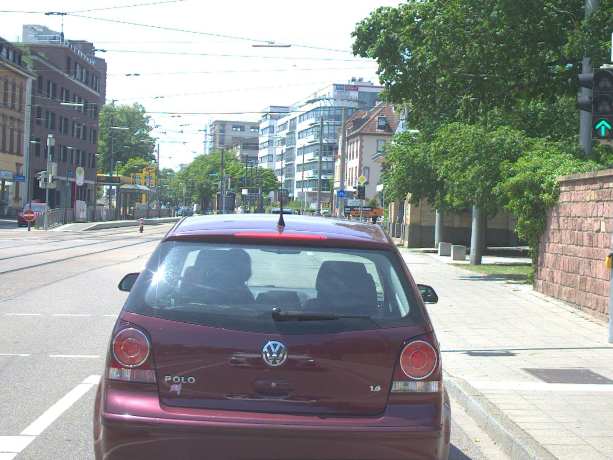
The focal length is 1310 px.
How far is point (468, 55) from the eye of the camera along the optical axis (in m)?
30.1

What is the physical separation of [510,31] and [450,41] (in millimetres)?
1502

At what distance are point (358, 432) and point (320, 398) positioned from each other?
216 millimetres

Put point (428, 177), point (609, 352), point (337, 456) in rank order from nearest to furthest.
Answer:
1. point (337, 456)
2. point (609, 352)
3. point (428, 177)

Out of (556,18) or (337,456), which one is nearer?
(337,456)

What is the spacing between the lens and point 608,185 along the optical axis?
19.1 metres

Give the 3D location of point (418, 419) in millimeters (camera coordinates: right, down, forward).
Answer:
(471, 797, 5546)

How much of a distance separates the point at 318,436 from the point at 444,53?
73.2 feet

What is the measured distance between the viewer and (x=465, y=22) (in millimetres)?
25366

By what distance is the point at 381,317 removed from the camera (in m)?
5.66

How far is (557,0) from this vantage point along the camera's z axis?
25160 millimetres

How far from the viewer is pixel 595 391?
10925mm

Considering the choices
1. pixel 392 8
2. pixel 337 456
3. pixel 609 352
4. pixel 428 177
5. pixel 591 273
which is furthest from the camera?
pixel 428 177

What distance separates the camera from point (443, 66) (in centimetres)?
2879

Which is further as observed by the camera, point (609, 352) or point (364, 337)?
point (609, 352)

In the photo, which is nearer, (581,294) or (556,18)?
(581,294)

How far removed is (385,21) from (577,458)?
71.5 ft

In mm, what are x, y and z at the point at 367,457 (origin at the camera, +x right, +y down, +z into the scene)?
(256, 942, 5480)

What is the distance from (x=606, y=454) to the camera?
7.88m

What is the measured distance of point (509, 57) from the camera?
2681cm

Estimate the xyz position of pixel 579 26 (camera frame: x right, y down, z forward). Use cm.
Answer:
(559, -414, 2682)

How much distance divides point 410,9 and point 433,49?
14.0 ft

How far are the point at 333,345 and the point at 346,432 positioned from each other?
15.3 inches
